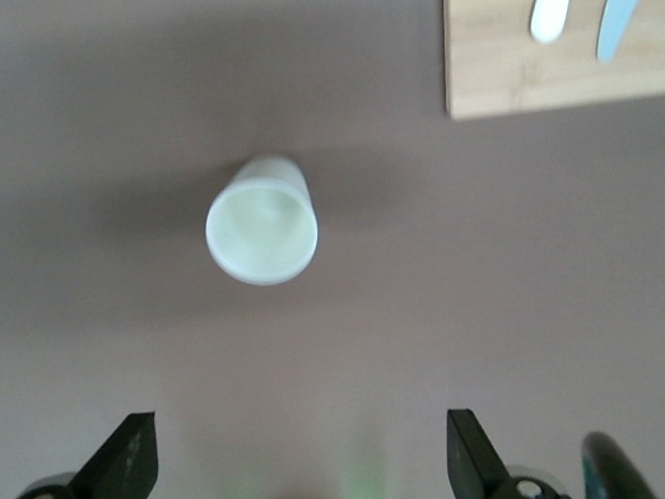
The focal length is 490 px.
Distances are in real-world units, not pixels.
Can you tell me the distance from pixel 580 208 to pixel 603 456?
13.77 inches

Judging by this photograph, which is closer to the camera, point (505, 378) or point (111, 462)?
point (111, 462)

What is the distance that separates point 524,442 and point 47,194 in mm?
555

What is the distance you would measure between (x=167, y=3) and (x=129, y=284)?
9.54 inches

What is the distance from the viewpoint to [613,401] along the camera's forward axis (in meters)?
0.542

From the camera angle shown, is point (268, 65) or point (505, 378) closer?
point (268, 65)

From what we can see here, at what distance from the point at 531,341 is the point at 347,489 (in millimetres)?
292

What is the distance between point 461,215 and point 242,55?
0.220 metres

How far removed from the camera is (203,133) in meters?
0.381

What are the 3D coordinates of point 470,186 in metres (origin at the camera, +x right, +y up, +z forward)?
(0.115, 0.053, 0.409)

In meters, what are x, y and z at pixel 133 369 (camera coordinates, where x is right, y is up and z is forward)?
(-0.201, -0.121, 0.499)

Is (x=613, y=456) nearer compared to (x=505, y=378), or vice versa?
(x=613, y=456)

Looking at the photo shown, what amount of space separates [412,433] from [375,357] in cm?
12.5

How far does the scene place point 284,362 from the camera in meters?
0.499

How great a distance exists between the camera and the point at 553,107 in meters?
0.377

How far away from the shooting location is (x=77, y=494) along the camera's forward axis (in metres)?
0.114

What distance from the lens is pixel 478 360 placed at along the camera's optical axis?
50.5 centimetres

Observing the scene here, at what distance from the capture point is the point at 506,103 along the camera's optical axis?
0.359m

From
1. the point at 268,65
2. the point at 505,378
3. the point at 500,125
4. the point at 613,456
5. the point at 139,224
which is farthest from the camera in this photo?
the point at 505,378

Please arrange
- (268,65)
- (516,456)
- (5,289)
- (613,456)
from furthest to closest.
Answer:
1. (516,456)
2. (5,289)
3. (268,65)
4. (613,456)

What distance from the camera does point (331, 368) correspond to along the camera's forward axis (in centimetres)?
50.5

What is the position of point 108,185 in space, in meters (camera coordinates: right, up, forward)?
(-0.182, 0.053, 0.399)

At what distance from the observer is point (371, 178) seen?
0.403 m
